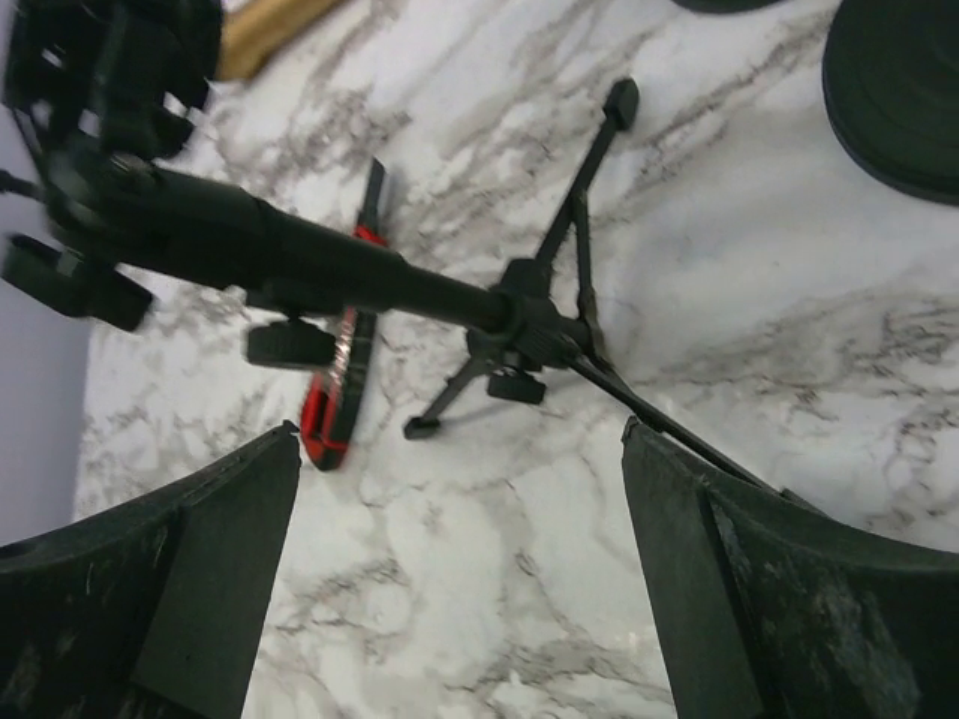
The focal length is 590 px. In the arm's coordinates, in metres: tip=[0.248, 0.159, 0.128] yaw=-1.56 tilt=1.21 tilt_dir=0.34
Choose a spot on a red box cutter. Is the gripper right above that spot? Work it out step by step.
Red box cutter: pixel (334, 396)
Spot straight below the gripper: (655, 458)
Offset right in the image ≈ -0.185 m
Offset up in the image ≈ 0.044 m
Image right, in the arm's axes = (cos(yaw), sin(yaw)) = (cos(-1.56), sin(-1.56)) = (0.011, -1.000)
Image up, in the arm's axes = (-sin(yaw), cos(yaw)) = (1.000, 0.011)
Move = offset right · image right + offset up · image up = -0.185 · (0.011, -1.000) + 0.044 · (1.000, 0.011) = (0.042, 0.185) m
Target = tip + move = (0.248, 0.159) + (0.042, 0.185) = (0.290, 0.344) m
Distance to move = √(0.042² + 0.185²) = 0.190 m
Lined up (within 0.02 m)? 0.190 ≥ 0.02, so no
